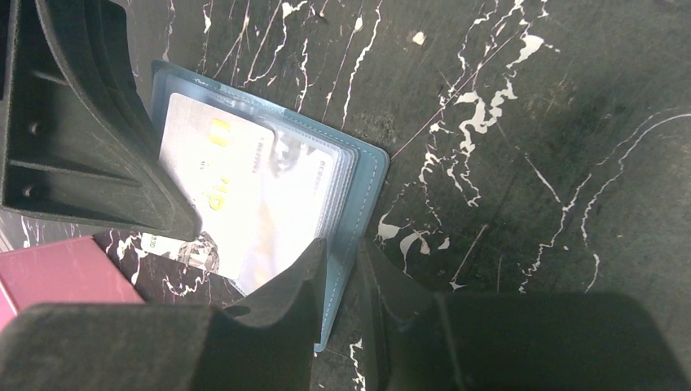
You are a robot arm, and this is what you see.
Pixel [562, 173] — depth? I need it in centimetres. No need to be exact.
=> approximately 11 centimetres
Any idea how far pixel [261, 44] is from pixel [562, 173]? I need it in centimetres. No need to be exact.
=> approximately 14 centimetres
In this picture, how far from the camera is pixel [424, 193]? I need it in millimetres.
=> approximately 134 millimetres
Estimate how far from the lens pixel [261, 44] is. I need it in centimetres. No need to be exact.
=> approximately 17 centimetres
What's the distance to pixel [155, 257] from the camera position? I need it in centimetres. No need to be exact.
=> approximately 26 centimetres
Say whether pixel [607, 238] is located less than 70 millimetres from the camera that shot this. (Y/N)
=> N
